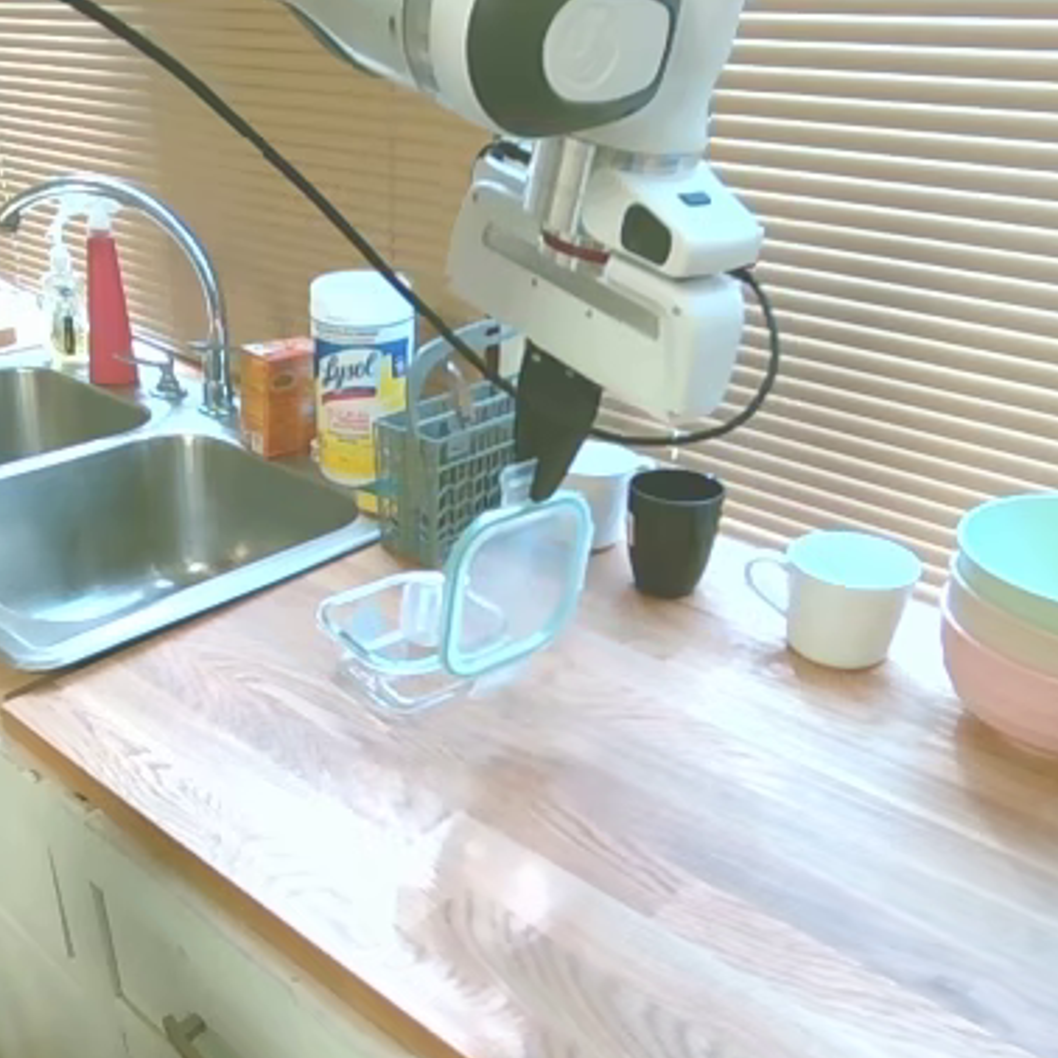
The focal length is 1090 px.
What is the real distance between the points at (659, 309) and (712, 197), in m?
0.058
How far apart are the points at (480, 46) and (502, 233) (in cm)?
19.1
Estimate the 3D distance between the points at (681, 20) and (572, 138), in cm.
7.7
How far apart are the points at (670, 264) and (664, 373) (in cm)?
5.9
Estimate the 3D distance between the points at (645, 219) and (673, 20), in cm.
8.7
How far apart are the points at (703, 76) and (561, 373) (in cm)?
17.2
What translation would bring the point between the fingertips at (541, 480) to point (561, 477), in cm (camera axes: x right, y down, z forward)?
1.2, -0.1, -0.6
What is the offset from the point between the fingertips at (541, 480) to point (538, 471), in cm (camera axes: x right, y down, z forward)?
-0.3, -0.3, -1.7
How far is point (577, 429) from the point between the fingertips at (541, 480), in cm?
4.8
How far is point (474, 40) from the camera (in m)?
0.442
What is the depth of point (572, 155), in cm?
53.8
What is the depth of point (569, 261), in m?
0.598
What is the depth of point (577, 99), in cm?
46.2
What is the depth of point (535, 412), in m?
0.663
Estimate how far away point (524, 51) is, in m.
0.442
